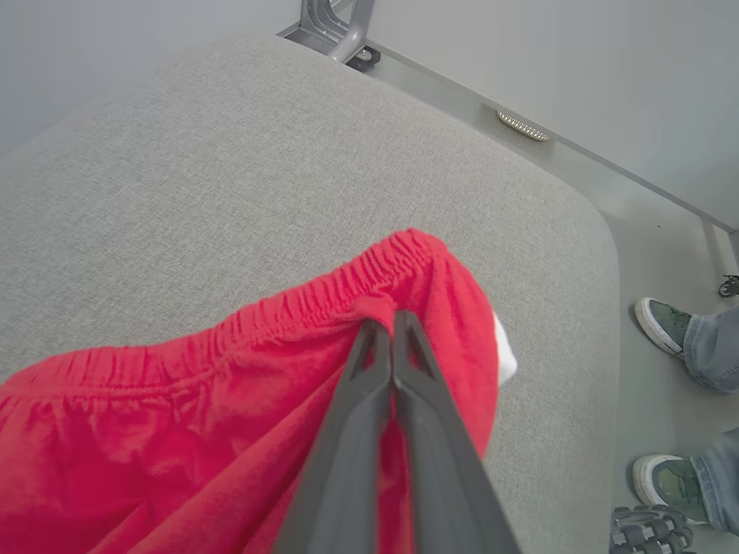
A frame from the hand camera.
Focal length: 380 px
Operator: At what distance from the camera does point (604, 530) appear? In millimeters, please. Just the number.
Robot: 224
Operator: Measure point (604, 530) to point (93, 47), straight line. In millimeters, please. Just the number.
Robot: 791
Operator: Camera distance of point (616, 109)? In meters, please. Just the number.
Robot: 0.798
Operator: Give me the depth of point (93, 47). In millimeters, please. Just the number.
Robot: 540
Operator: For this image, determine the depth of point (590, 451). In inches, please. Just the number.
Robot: 9.7
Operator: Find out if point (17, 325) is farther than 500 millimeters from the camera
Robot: No
